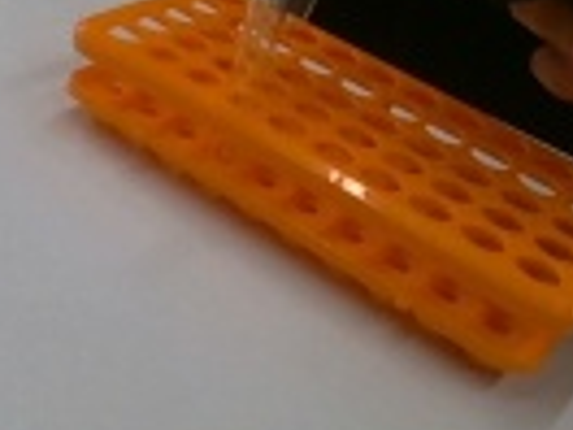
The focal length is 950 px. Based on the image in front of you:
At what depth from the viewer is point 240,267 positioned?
398 millimetres

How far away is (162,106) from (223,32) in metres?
0.056

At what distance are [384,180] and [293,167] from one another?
0.037m

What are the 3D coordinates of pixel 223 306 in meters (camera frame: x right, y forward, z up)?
(-0.025, 0.373, -0.036)

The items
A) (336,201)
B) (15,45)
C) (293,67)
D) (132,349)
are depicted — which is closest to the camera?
(132,349)

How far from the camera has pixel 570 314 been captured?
14.29 inches

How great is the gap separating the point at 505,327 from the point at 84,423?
0.557 ft

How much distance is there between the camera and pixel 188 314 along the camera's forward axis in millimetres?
362

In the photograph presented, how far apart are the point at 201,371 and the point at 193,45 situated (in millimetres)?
178

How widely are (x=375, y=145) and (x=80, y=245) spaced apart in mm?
133

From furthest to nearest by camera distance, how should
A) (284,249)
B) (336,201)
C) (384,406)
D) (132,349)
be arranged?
(284,249) > (336,201) > (384,406) > (132,349)

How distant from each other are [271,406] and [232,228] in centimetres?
10.5

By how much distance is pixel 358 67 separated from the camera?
482 millimetres

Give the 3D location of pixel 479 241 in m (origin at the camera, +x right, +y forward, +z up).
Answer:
(0.072, 0.389, -0.010)

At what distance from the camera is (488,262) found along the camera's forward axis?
37.0 cm

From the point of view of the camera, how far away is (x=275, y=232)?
16.76 inches

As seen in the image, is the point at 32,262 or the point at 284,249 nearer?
the point at 32,262

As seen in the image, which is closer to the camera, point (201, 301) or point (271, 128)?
point (201, 301)

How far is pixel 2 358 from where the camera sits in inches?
12.10

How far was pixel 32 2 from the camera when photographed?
1.789 feet

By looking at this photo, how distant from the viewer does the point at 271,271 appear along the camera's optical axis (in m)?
0.403

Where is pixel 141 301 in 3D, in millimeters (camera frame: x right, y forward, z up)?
(-55, 357, -33)
